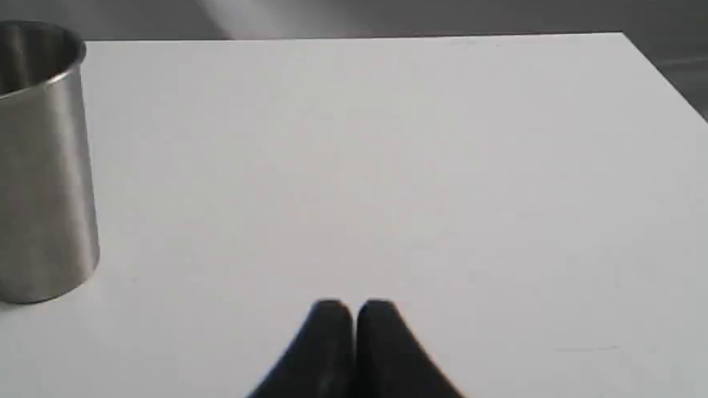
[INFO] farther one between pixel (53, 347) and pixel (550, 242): pixel (550, 242)
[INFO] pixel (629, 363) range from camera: 13.5 inches
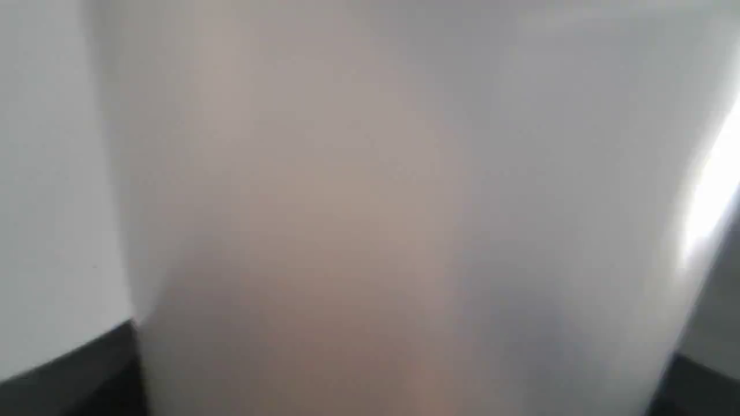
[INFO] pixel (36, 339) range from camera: 8.2 inches
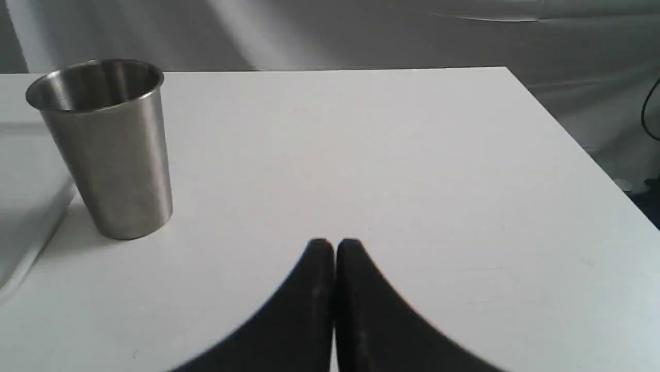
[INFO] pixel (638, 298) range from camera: 13.0 inches
